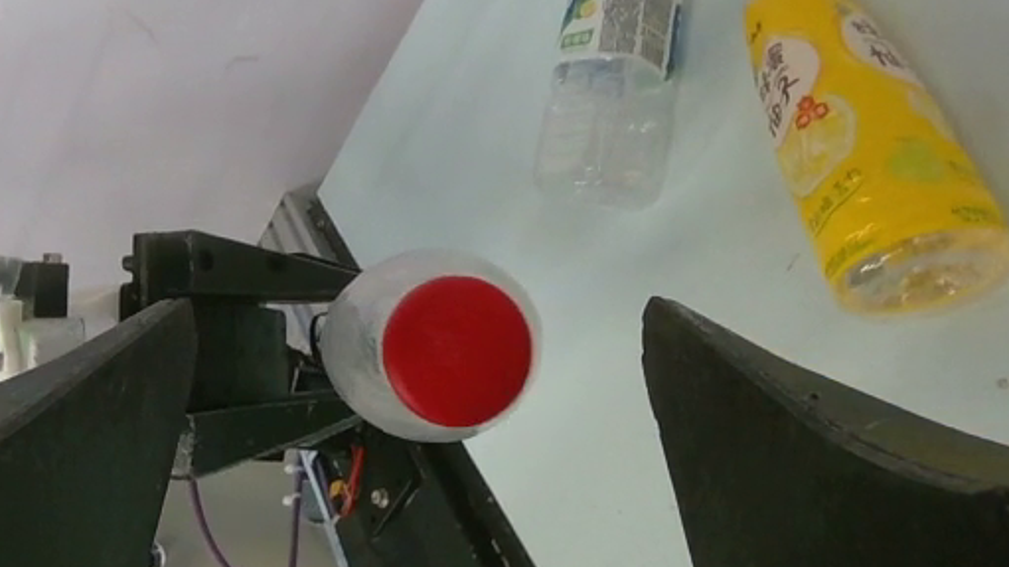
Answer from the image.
[INFO] the white label at x=790, y=62–the yellow bottle at x=903, y=222 distance (millimetres): 101
[INFO] the red cap or the yellow bottle nearer camera: red cap
[INFO] the white label at x=790, y=62 depth from viewpoint (millimetres): 358
